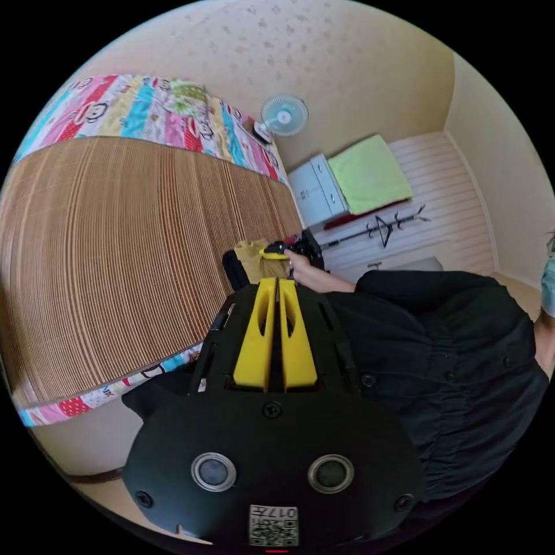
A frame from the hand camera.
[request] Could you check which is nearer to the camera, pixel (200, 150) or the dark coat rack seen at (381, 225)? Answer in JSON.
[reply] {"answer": "pixel (200, 150)"}
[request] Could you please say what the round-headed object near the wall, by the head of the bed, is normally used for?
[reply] Blowing air to cool people
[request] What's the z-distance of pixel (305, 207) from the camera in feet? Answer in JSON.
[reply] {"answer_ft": 6.6}
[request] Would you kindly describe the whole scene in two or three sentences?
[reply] The view is of a bedroom where a bed is covered by a brown striped woven mat over a colourful cartoon-print sheet. Near the bed are a fan, a pale cabinet, a green cloth-like surface and a dark rack. A person in dark clothing is at the right, and a black device with yellow jaws fills the bottom of the view.
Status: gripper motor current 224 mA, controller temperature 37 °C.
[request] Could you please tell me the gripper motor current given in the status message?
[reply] 224 mA
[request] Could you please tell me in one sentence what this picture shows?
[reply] A fisheye view of a bedroom shows a black gripper with yellow jaws in front of a bed, with a person in dark clothing beside it.
